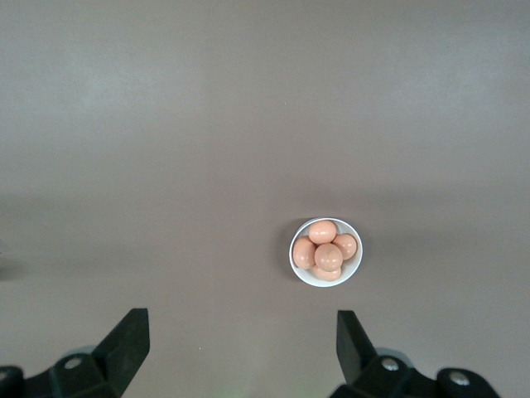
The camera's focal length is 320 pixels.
Compared with the jaws, is the brown egg at (344, 240) on the left or the right?
=> right
Would you say the bowl at (350, 265) is left or right of the gripper?
=> right
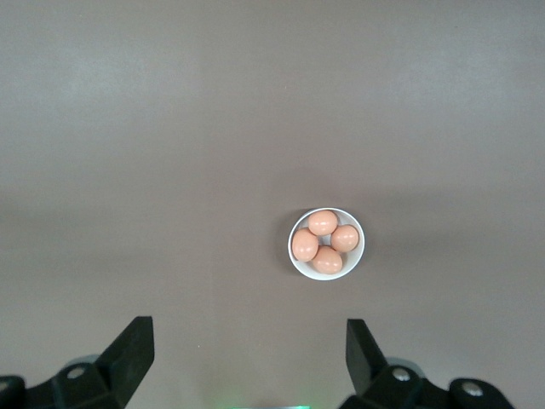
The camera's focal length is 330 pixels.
Compared with the jaws, is the brown egg at (328, 262) on the left or the right?
=> right
Would you say the bowl at (351, 259) is left or right of the gripper?
=> right
